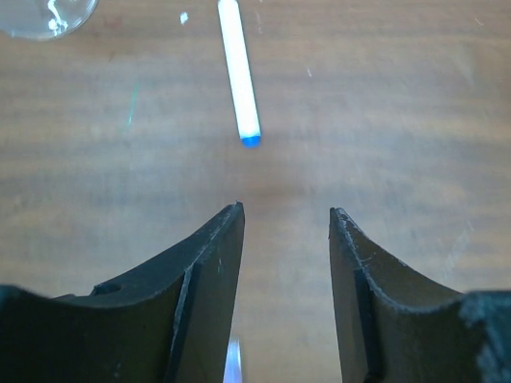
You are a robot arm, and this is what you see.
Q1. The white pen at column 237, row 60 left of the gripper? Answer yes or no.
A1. Yes.

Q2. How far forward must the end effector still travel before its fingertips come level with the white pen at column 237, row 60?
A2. Around 12.4 cm.

